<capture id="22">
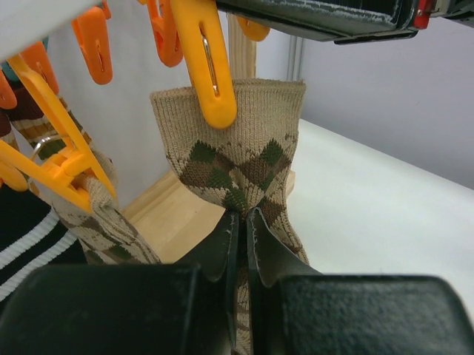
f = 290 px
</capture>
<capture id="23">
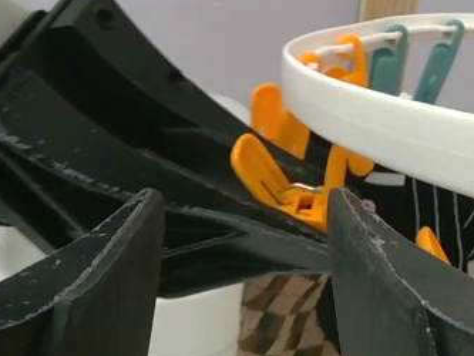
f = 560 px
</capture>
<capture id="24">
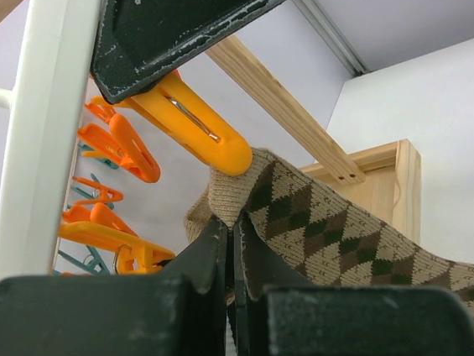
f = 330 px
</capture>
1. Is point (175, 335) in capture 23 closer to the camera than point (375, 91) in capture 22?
Yes.
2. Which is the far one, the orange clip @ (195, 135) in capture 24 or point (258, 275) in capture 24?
The orange clip @ (195, 135) in capture 24.
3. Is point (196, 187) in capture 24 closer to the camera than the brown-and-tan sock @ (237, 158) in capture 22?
No.
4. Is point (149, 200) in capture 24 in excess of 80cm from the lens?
No.
